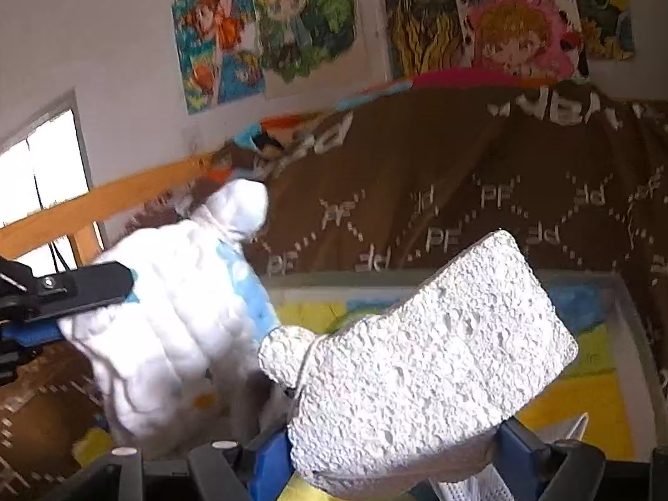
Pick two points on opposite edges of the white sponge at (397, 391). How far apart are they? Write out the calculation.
Physical size ≈ 8.4 cm
Opposite edges: (290, 439), (559, 320)
Size in pixels = √((559 − 290)² + (439 − 320)²) = 294 px
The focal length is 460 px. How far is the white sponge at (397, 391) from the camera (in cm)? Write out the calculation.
Depth = focal length × physical size ÷ size in pixels = 460 × 8.4 ÷ 294 = 13.1 cm
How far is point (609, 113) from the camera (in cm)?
47.9
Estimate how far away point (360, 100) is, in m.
0.610
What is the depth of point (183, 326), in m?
0.182
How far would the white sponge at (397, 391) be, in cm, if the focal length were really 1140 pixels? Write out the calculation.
Depth = focal length × physical size ÷ size in pixels = 1140 × 8.4 ÷ 294 = 32.6 cm
